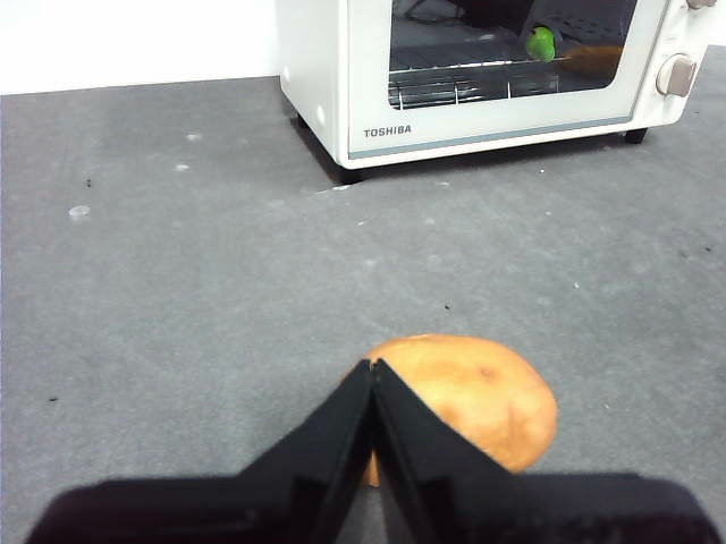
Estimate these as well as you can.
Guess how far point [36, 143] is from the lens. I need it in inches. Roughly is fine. Estimated at 20 inches.
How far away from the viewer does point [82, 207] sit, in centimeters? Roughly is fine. The camera is 41 centimeters from point [82, 207].
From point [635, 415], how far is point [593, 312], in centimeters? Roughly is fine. It comes to 8 centimeters.
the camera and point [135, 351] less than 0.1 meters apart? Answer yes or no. no
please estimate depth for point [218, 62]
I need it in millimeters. The camera is 690 millimeters from point [218, 62].
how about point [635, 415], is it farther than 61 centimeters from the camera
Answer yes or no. no
